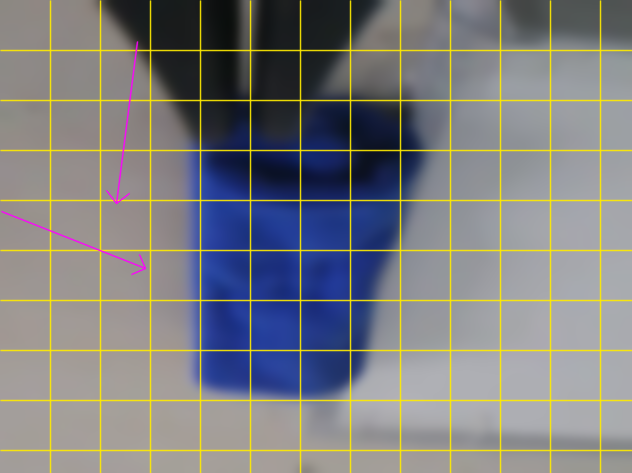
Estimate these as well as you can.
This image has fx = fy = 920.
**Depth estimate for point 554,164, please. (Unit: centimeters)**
37.5 centimetres

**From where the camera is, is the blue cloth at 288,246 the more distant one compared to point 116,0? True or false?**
True

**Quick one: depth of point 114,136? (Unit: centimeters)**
34.9 centimetres

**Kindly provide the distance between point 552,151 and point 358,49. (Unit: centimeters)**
9.1 centimetres

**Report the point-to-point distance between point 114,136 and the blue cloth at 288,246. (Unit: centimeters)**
7.8 centimetres

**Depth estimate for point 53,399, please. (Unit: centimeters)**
48.8 centimetres

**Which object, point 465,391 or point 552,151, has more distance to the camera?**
Point 465,391

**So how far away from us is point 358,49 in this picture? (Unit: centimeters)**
33.0 centimetres

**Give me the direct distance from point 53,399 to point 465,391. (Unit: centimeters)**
22.5 centimetres

